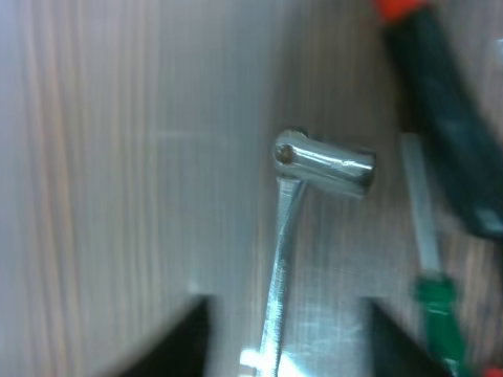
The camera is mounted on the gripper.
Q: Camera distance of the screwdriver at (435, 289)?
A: Approx. 13.1 cm.
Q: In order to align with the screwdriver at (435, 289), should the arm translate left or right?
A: Right.
